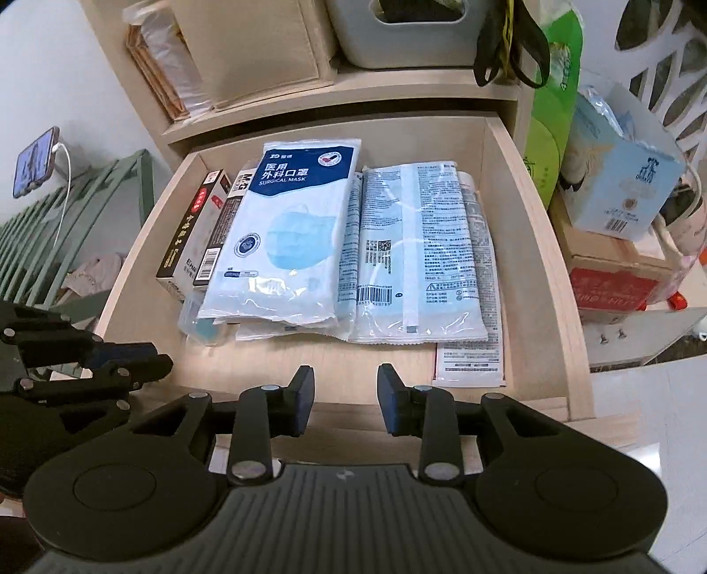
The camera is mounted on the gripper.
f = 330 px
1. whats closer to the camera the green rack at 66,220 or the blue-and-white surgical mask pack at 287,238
blue-and-white surgical mask pack
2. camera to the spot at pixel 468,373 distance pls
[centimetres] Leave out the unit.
24.6
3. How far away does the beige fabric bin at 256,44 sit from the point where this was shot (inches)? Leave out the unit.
9.0
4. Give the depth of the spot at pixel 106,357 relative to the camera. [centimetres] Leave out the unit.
15.9
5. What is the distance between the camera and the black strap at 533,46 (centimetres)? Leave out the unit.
16.8
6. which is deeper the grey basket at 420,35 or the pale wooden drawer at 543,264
grey basket
